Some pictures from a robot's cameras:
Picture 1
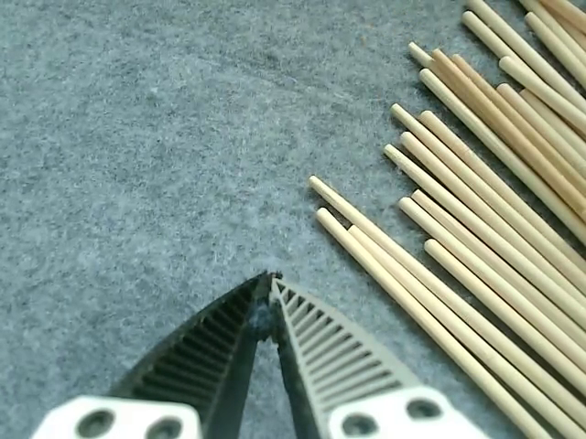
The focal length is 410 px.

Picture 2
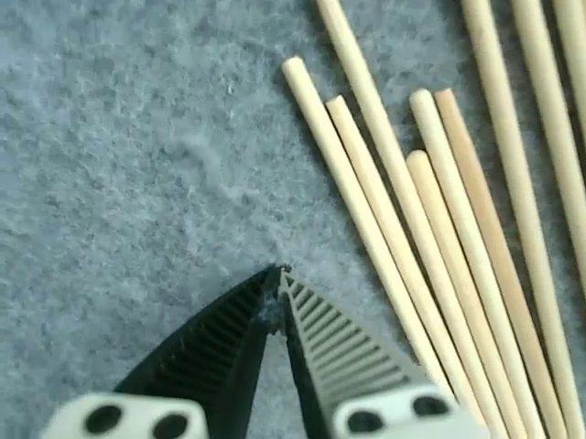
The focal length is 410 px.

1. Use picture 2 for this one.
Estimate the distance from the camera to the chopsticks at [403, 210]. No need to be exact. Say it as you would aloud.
Twelve centimetres.
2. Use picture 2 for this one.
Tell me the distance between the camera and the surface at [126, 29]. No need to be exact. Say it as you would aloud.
Eleven centimetres.
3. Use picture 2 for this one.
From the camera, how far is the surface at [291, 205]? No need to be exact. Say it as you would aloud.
Twelve centimetres.
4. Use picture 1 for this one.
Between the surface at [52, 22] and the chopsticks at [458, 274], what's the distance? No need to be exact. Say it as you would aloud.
Twenty-four centimetres.
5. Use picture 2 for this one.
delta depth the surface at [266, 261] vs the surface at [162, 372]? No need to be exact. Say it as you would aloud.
Four centimetres.
